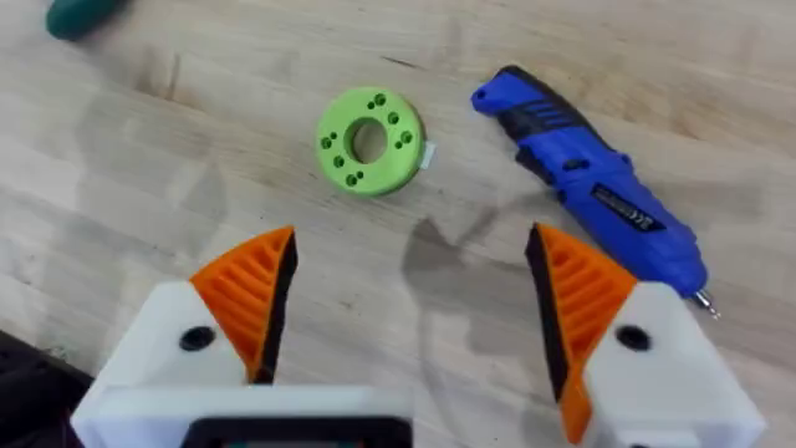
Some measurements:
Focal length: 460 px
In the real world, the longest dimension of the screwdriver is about 0.226 meters.
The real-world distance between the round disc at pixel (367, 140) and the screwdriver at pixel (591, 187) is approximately 0.183 meters.
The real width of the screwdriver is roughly 0.050 meters.
